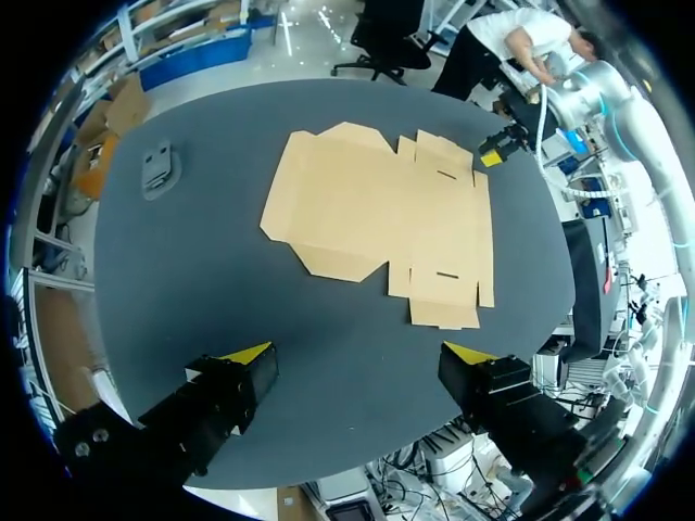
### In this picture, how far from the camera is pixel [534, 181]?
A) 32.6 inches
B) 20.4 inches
B) 20.4 inches

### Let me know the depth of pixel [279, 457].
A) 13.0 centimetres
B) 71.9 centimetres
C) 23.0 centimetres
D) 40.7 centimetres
C) 23.0 centimetres

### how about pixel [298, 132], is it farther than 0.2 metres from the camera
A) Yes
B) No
A) Yes

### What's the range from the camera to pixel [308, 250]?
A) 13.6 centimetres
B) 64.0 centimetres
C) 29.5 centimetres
C) 29.5 centimetres

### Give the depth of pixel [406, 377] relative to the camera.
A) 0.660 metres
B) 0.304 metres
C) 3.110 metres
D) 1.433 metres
B) 0.304 metres

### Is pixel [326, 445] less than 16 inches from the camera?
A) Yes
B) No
A) Yes

